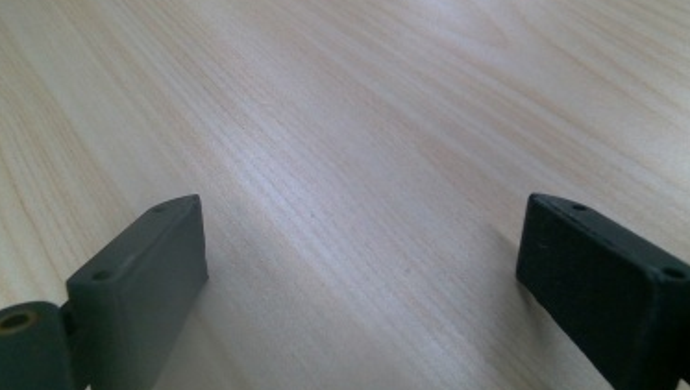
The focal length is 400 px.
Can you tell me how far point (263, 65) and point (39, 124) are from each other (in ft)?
0.244

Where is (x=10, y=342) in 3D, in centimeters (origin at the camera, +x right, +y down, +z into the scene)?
(-4.1, 1.8, 4.8)

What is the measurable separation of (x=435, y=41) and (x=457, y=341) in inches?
4.06

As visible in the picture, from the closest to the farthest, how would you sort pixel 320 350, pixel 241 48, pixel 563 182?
pixel 320 350, pixel 563 182, pixel 241 48

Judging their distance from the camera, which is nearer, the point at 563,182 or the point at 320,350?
the point at 320,350

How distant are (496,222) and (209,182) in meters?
0.082

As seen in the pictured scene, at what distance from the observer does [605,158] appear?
125 millimetres

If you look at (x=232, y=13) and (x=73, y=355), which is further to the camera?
(x=232, y=13)

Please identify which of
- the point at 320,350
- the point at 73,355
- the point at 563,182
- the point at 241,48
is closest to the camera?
the point at 73,355

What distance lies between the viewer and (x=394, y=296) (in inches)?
4.02

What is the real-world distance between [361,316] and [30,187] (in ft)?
0.335

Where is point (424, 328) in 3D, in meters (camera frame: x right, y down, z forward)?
(0.019, 0.032, 0.099)

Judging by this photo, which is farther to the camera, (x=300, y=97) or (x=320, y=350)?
(x=300, y=97)

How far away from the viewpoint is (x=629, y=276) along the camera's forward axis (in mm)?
65

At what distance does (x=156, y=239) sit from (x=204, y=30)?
0.107 meters

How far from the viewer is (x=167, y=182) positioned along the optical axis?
0.378ft

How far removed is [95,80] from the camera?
13.3cm

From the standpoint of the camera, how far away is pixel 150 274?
6.3 centimetres

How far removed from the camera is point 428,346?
0.097 meters

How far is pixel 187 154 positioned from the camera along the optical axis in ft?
0.393

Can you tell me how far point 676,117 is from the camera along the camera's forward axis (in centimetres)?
13.3

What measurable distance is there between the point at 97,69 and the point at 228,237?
0.083 m

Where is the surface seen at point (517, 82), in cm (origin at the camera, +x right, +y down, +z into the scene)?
(5.8, -3.8, 13.8)
